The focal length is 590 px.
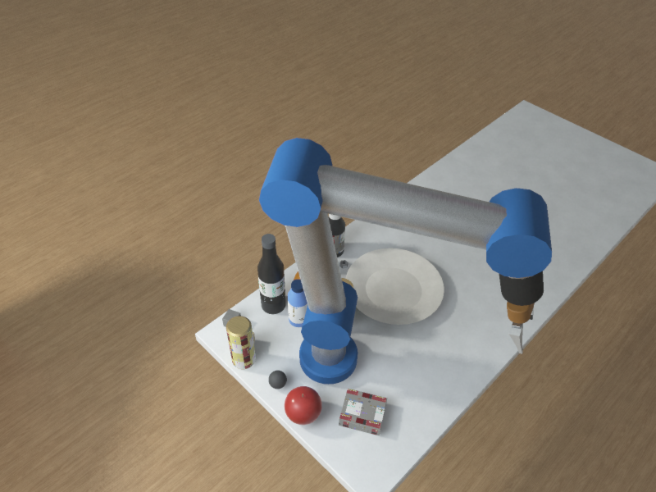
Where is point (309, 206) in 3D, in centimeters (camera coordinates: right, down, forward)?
(-2.9, -6.2, 91.5)

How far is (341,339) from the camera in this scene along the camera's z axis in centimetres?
116.4

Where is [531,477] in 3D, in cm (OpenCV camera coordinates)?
(67.4, 76.6, 193.9)

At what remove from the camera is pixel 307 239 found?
0.996 meters

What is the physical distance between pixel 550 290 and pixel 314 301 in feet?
2.253

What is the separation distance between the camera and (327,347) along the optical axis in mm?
1192

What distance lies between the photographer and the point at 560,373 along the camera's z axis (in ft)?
7.255

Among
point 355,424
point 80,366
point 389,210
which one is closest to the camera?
point 389,210

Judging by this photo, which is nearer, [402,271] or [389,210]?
[389,210]

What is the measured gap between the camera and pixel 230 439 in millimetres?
2008

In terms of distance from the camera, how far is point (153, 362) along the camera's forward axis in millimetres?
2207

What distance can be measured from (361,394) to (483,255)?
1.796ft

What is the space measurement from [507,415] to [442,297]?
0.897 m

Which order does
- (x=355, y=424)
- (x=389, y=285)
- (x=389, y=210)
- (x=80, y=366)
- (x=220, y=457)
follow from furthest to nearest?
(x=80, y=366)
(x=220, y=457)
(x=389, y=285)
(x=355, y=424)
(x=389, y=210)

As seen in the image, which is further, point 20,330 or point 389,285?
point 20,330

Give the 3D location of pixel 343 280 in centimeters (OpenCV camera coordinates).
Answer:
(3.4, 7.6, 131.1)

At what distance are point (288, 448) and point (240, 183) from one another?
1397mm

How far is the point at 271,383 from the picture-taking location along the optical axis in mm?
1250

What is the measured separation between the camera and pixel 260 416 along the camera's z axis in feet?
6.786

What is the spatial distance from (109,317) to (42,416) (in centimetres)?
44.3

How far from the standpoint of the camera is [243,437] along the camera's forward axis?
201.3 cm

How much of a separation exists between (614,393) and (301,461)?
1175mm
